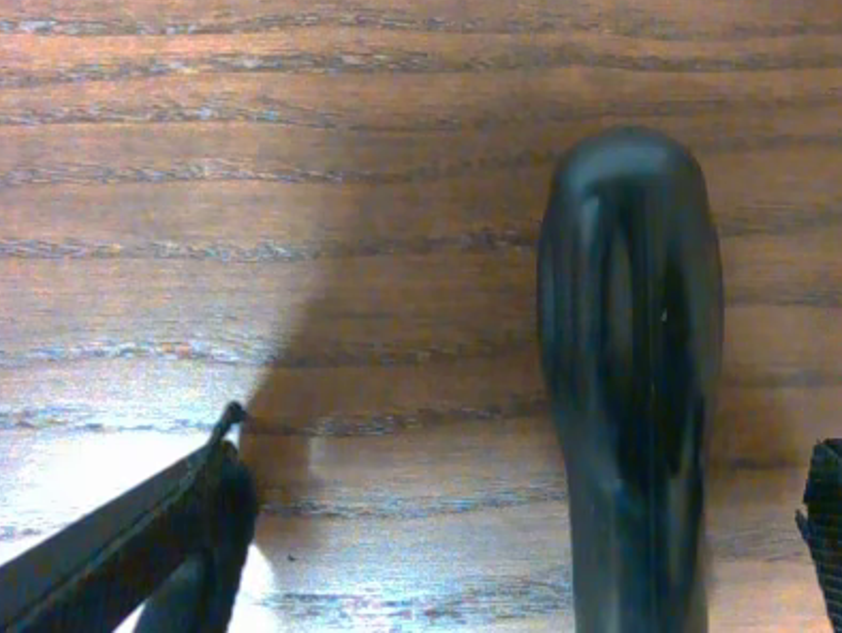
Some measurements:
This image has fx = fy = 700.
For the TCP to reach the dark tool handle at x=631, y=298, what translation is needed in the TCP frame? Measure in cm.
1.3 centimetres right, 3.2 centimetres up, 0.0 centimetres back
